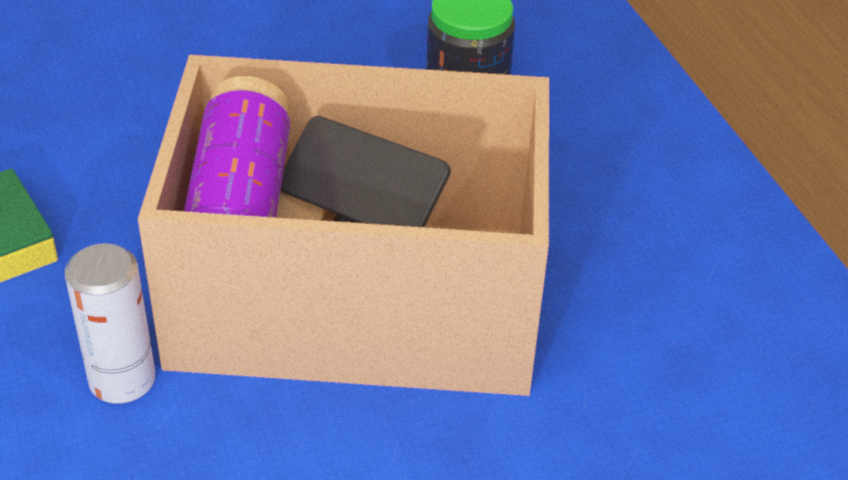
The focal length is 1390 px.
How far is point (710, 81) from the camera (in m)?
2.943
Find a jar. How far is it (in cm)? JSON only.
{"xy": [471, 36], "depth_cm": 132.2}
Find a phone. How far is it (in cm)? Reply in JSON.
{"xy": [363, 175], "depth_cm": 109.8}
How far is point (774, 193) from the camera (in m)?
1.311
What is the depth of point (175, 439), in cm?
108.5
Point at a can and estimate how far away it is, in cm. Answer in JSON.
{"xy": [111, 322], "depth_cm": 103.9}
